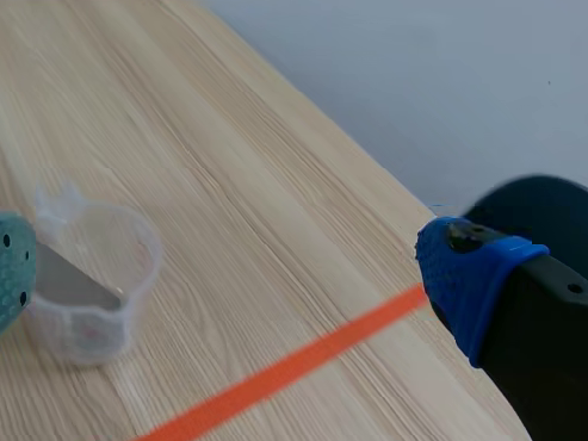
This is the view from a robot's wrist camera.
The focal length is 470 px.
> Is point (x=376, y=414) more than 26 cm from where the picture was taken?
yes
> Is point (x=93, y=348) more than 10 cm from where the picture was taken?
yes
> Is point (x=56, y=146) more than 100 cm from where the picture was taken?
no
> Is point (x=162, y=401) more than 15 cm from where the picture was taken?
yes
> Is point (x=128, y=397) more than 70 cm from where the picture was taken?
no
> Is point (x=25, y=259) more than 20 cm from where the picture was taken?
no
